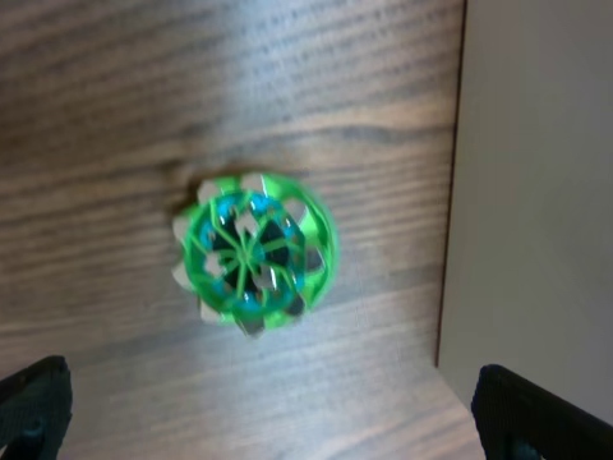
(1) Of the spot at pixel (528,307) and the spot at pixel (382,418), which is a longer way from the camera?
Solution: The farther one is the spot at pixel (382,418).
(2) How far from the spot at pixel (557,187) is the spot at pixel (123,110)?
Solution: I get 0.133 meters.
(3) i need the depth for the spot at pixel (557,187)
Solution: 0.122 meters or so.
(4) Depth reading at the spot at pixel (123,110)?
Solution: 0.131 meters.
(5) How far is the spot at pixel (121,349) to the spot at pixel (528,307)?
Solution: About 0.152 meters apart.
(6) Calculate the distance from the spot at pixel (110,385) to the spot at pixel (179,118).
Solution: I get 0.116 meters.
